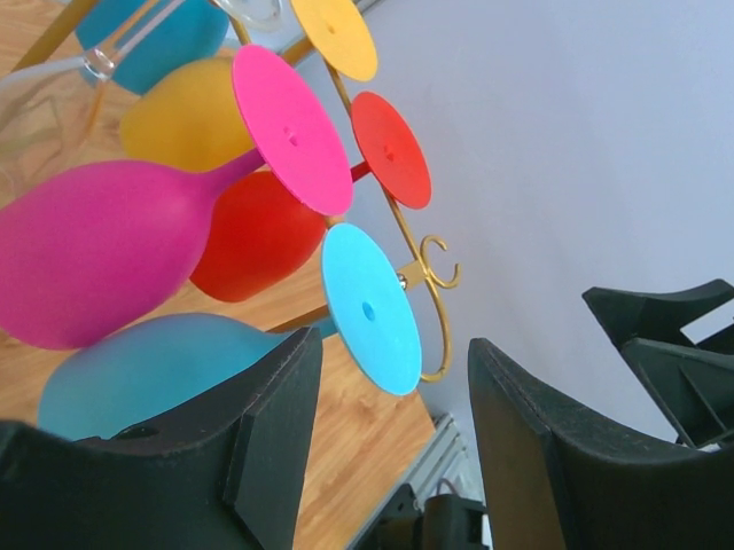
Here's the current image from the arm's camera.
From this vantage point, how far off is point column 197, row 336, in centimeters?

22.8

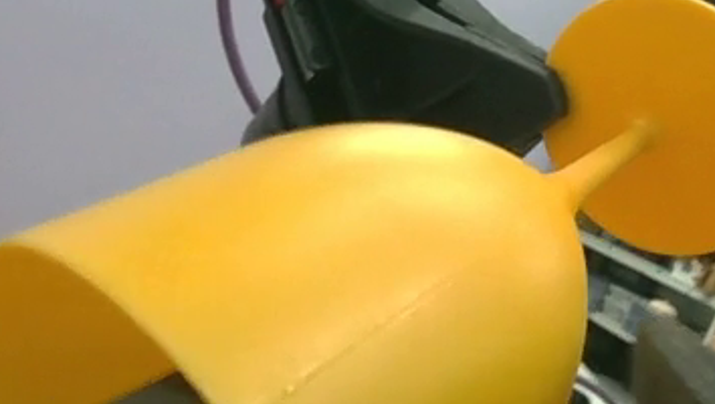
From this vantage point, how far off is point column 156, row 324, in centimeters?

10.4

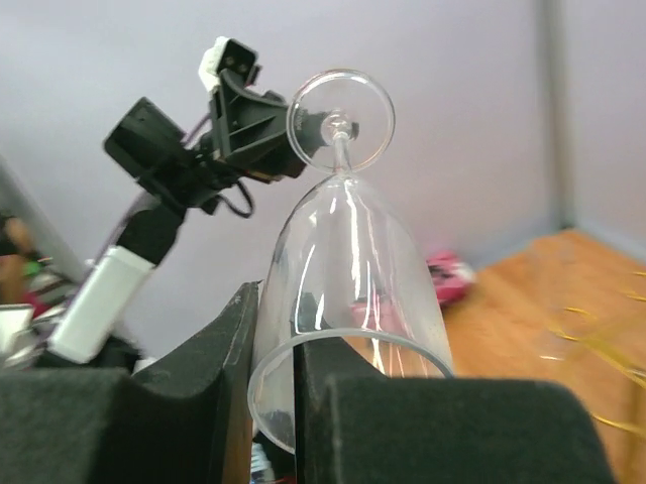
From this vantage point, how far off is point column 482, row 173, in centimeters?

95.2

